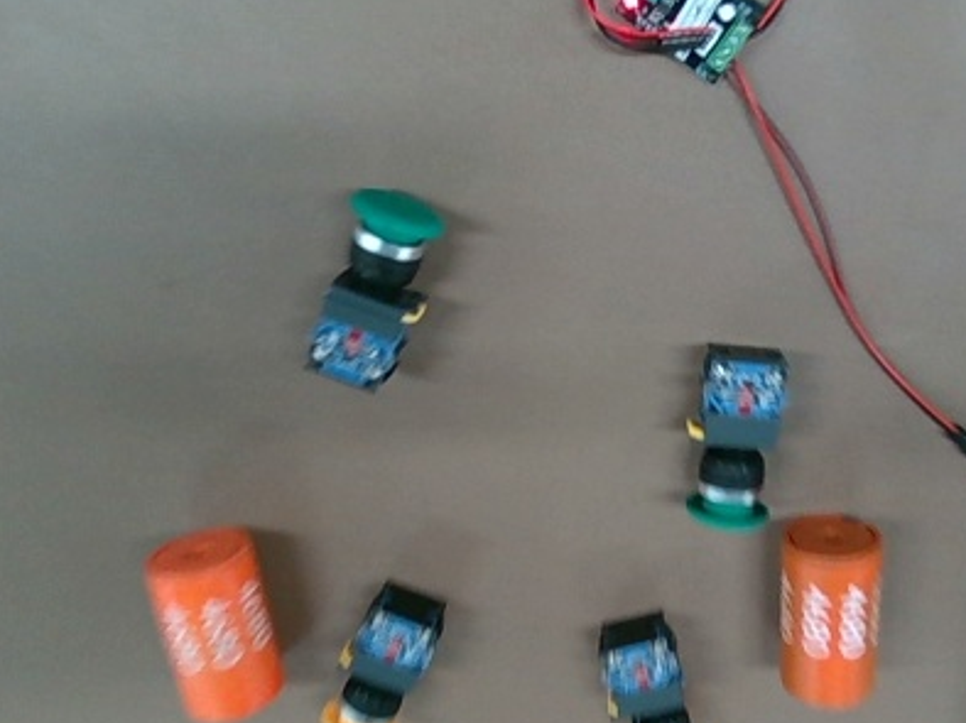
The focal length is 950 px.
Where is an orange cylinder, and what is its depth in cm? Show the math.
Location: (202, 577)
Endpoints: (194, 532), (236, 719)
Size in pixels = √((236 − 194)² + (719 − 532)²) = 192 px
Real size ≈ 9.0 cm
Distance = focal length × real size ÷ size in pixels = 950 × 9.0 ÷ 192 = 44.5 cm
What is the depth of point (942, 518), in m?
0.455
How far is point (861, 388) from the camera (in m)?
0.432
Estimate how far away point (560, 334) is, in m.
0.425
